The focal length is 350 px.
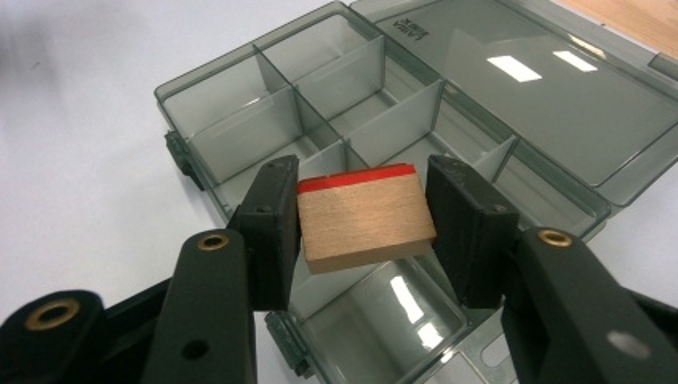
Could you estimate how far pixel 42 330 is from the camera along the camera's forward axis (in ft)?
0.171

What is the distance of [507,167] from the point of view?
0.196 m

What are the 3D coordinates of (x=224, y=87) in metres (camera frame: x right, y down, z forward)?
(-0.071, -0.065, 0.215)

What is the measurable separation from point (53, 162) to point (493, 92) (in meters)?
0.296

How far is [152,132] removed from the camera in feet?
0.775

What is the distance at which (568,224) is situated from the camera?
0.586 ft

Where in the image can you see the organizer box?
[320, 103]

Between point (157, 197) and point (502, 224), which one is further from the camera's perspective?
point (157, 197)

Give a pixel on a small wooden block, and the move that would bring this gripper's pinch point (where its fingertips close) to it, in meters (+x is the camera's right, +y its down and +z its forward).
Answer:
[365,220], offset (-0.002, 0.001, -0.025)

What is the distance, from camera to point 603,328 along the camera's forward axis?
0.049 m

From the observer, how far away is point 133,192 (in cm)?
21.2

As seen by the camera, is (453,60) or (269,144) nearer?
(269,144)

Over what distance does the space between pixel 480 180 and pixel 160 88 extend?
183mm

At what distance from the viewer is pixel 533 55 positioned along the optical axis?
0.798ft

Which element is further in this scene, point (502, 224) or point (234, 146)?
point (234, 146)

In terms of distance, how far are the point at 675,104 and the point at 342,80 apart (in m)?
0.203

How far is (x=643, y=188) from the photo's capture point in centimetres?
17.0

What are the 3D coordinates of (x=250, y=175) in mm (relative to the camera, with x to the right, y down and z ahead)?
(-53, -10, 210)

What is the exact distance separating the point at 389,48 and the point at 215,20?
17.5 cm
